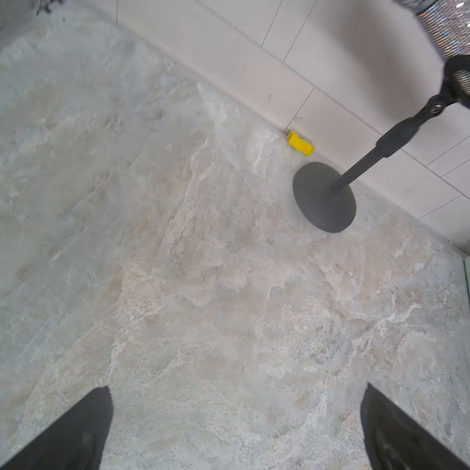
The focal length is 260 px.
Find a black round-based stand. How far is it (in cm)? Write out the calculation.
Pixel: (329, 209)
Edge pixels: (302, 167), (345, 228)
Size in pixels = √((345 - 302)² + (228 - 167)²) = 75 px
True size ≈ 10.8 cm
Depth = focal length · true size / size in pixels = 260 · 10.8 / 75 = 37.4 cm
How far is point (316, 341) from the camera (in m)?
0.32
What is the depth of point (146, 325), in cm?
24.7
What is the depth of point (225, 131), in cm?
37.5
